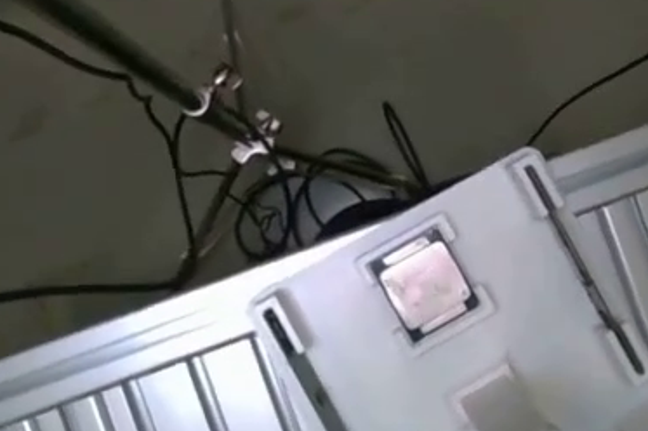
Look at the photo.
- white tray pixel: (520, 240)
